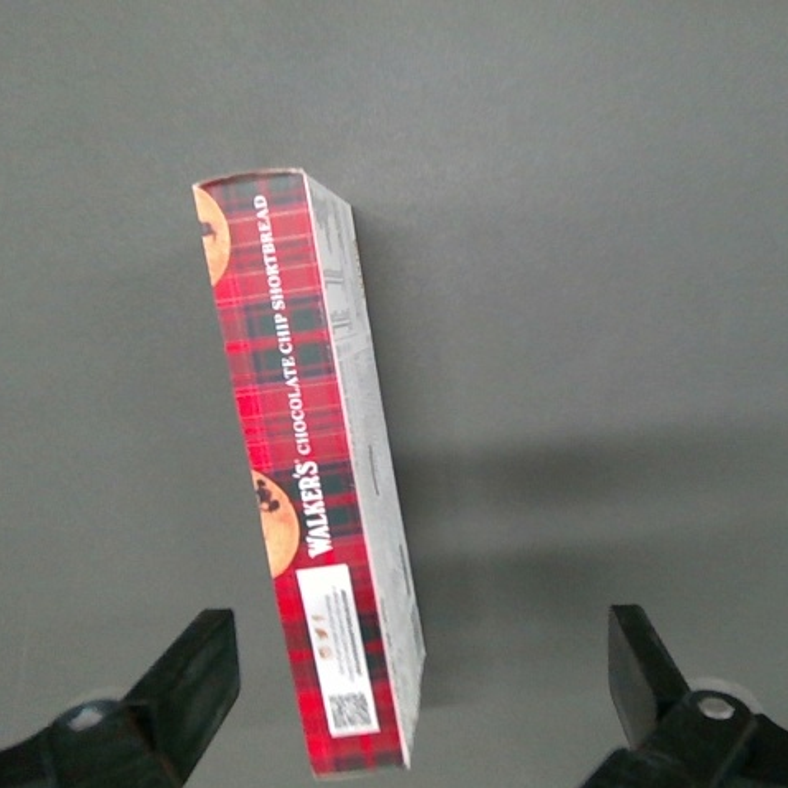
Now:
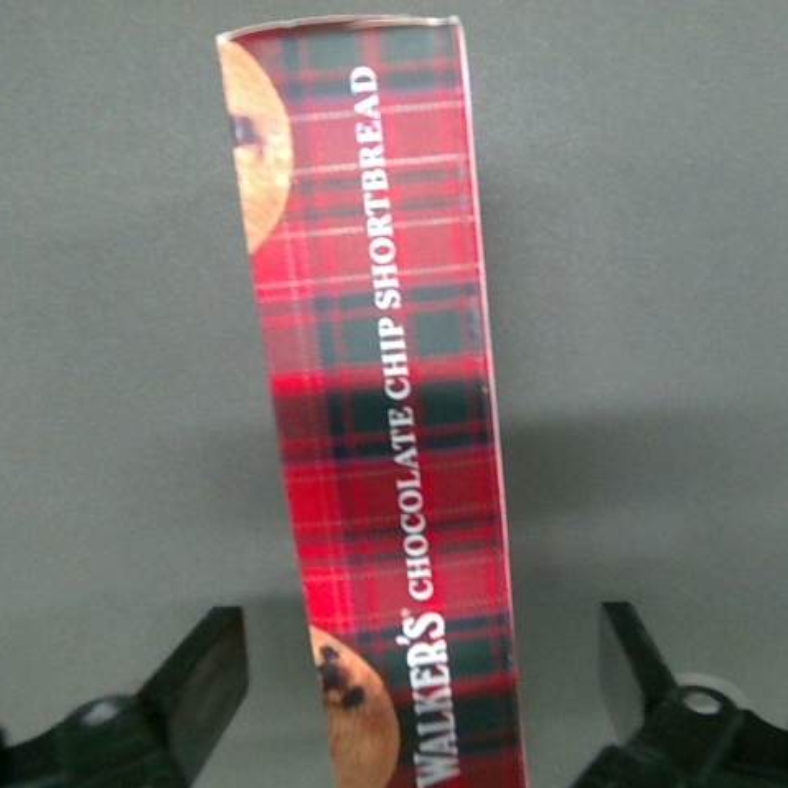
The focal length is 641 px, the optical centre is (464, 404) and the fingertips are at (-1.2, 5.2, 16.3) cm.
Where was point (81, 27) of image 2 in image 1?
[130, 151]
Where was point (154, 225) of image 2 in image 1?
[175, 264]
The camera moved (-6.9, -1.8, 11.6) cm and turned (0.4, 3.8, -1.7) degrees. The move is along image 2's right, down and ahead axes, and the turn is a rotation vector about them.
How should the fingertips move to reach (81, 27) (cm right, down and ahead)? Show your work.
Match in image 1: (130, 151)
Lens distortion: small
Without the rotation = (130, 151) rotated by (-0.4, -3.8, 1.7) degrees = (83, 136)
Shift in y = 136 - 27 = 109 px
Pixels from centre = 136 - 404 = -268 px
Depth = (focal length * move down - pixels from centre * move ahead) / shift = (641 * (-1.8) - (-268) * 11.6) / 109 = (-1153.8 - (-3108.8)) / 109 = 1955 / 109 = 17.9 cm
Right of the camera = (x - centre x) * depth / focal length = (81 - 464) * 17.9 / 641 = -10.7 cm
Down from the camera = (y - centre y) * depth / focal length = (27 - 404) * 17.9 / 641 = -10.5 cm
Offset = (right, down, depth) - fingertips = (-10.7, -10.5, 17.9) - (-1.2, 5.2, 16.3) = (-9.5, -15.7, 1.6) cm
Between the fingers? no
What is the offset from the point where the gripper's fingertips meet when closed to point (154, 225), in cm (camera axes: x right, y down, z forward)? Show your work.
Match in image 1: (175, 264)
Lens distortion: small
Without the rotation = (175, 264) rotated by (-0.4, -3.8, 1.7) degrees = (127, 255)
Shift in y = 255 - 225 = 30 px
Pixels from centre = 255 - 404 = -149 px
Depth = (focal length * move down - pixels from centre * move ahead) / shift = (641 * (-1.8) - (-149) * 11.6) / 30 = (-1153.8 - (-1728.4)) / 30 = 574.6 / 30 = 19.2 cm
Right of the camera = (x - centre x) * depth / focal length = (154 - 464) * 19.2 / 641 = -9.3 cm
Down from the camera = (y - centre y) * depth / focal length = (225 - 404) * 19.2 / 641 = -5.4 cm
Offset = (right, down, depth) - fingertips = (-9.3, -5.4, 19.2) - (-1.2, 5.2, 16.3) = (-8.1, -10.6, 2.9) cm
Between the fingers? no
